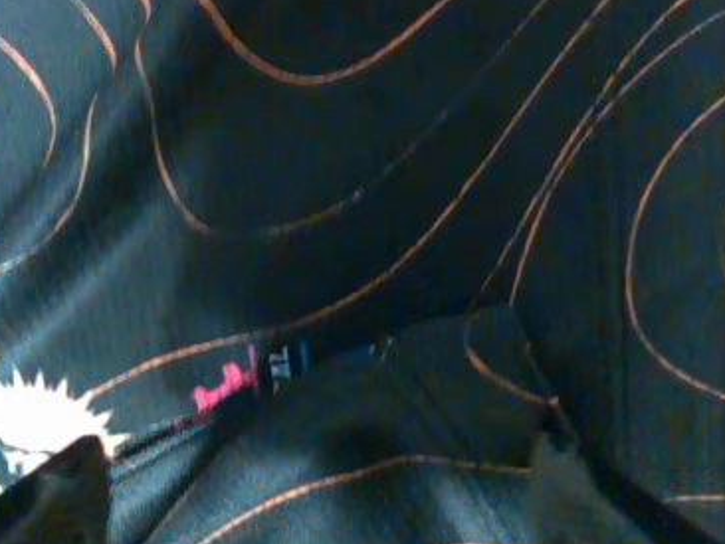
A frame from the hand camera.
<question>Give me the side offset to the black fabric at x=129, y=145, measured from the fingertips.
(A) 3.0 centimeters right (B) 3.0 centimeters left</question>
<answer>B</answer>
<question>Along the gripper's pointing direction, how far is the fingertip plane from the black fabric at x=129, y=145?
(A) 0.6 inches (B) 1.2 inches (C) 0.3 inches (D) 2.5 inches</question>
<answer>B</answer>
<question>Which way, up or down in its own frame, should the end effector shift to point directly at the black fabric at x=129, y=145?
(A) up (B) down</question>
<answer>A</answer>
